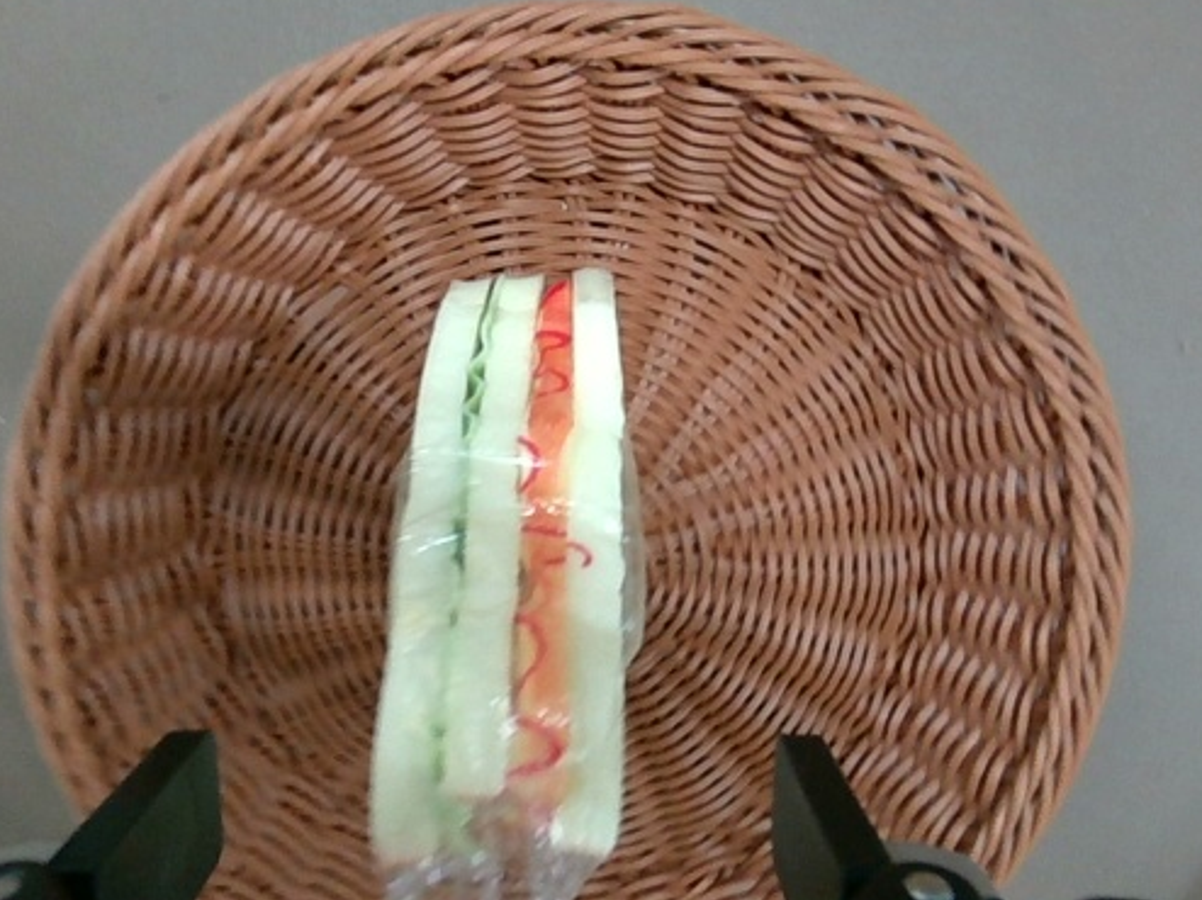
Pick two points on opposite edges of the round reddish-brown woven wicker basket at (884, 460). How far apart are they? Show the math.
Actual size ~ 28.6 cm
Edge pixels: (6, 510), (1127, 510)
Size in pixels = 1127 - 6 = 1121 px
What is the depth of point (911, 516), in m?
0.287
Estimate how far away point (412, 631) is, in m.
0.194
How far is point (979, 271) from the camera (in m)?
0.231
